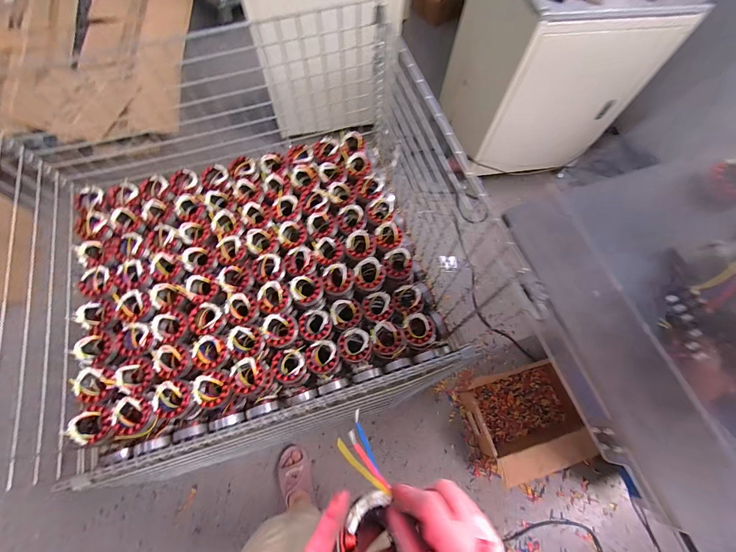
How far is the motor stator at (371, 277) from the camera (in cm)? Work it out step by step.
Edge pixels: (369, 256), (369, 293)
Real span: about 10.3 cm
Span in the image = 293 - 256 = 37 px
Focal length: about 320 px
Distance = focal length * real span / span in the image = 320 * 10.3 / 37 = 89.1 cm
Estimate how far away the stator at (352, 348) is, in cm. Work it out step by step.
Edge pixels: (354, 327), (354, 363)
Real span: about 9.7 cm
Span in the image = 363 - 327 = 36 px
Distance = focal length * real span / span in the image = 320 * 9.7 / 36 = 86.2 cm
